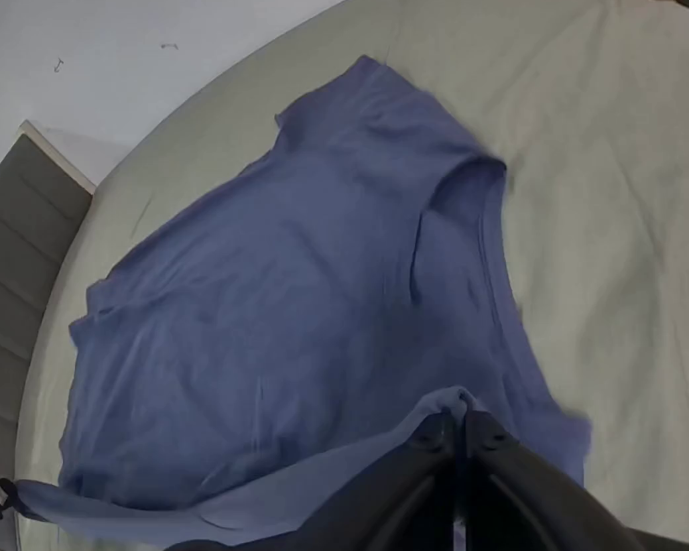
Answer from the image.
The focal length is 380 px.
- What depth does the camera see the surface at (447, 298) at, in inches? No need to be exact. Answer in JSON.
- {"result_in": 9}
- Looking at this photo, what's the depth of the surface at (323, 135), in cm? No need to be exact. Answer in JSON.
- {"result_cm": 42}
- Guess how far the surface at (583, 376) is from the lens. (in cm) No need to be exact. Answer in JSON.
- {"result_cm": 17}
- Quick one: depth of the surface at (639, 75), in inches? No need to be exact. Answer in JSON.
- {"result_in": 9}
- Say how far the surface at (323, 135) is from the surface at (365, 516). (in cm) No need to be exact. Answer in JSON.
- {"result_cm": 41}
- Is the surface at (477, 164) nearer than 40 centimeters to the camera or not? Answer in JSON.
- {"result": true}
